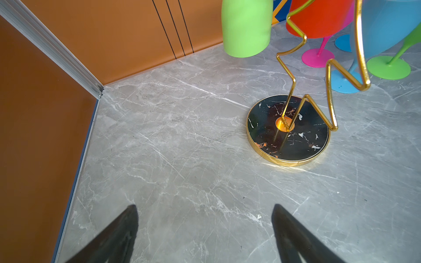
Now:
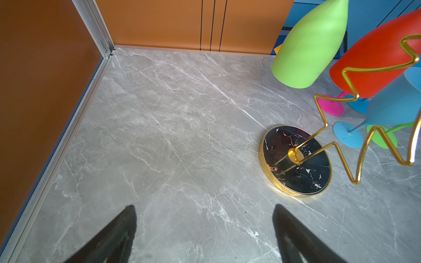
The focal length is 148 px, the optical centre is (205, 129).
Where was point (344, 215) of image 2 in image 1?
[358, 169]
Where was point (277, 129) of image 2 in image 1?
[259, 104]
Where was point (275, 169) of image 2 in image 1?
[265, 144]
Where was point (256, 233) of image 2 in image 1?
[259, 215]
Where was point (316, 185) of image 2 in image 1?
[313, 147]
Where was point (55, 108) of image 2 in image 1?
[63, 155]
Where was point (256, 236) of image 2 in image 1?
[259, 219]
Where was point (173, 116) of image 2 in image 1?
[160, 128]
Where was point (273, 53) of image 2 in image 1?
hidden
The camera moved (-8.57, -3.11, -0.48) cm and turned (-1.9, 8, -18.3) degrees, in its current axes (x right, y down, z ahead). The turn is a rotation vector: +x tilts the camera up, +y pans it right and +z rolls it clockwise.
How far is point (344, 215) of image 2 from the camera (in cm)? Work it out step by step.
In image 1: (358, 169)
Lens distortion: small, but non-square pixels can throw off triangulation
Depth ≈ 29.8 cm
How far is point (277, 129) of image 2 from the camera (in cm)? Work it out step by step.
In image 1: (259, 104)
Lens distortion: small
Corrected for the turn = (259, 104) rotated by (1.9, -8, 18.3) degrees = (243, 115)
Disparity in x = 243 - 277 = -34 px
Pixels from centre = 243 - 205 = 38 px
Depth = (focal length · move right - pixels from centre · move ahead) / disparity = (148 · (-8.57) - 38 · (-0.48)) / (-34) = (-1268.36 - (-18.24)) / (-34) = -1250.12 / (-34) = 36.8 cm
